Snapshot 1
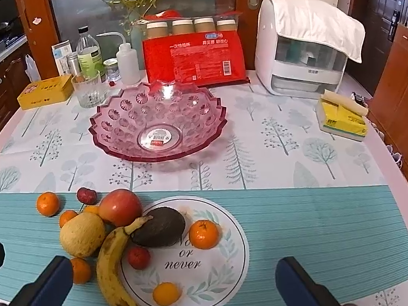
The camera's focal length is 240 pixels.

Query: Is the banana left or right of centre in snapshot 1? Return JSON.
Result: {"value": "left"}
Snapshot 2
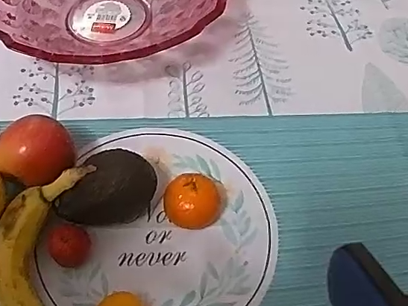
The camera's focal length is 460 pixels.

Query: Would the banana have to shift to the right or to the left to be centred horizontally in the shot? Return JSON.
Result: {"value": "right"}
